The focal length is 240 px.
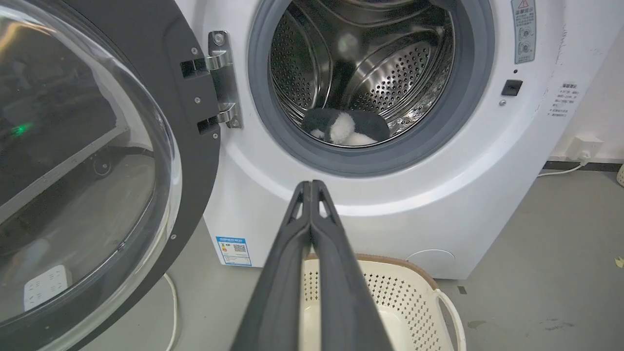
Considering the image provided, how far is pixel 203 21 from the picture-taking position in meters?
0.341

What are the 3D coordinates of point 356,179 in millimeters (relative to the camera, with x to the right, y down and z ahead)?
(90, -10, 477)

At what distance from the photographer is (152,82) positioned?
27.6 centimetres

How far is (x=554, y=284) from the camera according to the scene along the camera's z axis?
630mm

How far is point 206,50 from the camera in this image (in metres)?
0.357

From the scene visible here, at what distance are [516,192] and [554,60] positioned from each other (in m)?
0.234

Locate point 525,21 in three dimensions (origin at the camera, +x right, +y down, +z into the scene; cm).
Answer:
(29.4, -22.3, 30.7)

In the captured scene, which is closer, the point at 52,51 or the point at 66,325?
the point at 52,51

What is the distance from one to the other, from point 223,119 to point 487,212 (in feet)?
1.748

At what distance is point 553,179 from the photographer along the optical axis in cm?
95.0

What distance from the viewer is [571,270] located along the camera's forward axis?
2.158 ft

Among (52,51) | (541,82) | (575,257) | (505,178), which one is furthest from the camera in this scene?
(575,257)

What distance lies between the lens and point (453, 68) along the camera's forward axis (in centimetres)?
38.7

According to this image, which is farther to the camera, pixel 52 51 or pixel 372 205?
pixel 372 205

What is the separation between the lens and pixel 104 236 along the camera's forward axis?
312mm

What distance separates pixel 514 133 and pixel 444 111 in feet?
0.385

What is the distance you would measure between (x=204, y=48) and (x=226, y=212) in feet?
1.059

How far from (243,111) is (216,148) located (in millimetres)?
85

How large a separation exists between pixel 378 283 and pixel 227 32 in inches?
22.42

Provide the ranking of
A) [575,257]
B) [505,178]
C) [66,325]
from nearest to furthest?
[66,325]
[505,178]
[575,257]

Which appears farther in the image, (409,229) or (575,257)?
(575,257)

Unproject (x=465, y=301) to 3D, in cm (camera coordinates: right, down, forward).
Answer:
(40.3, 30.5, 60.6)

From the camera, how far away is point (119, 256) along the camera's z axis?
1.012ft
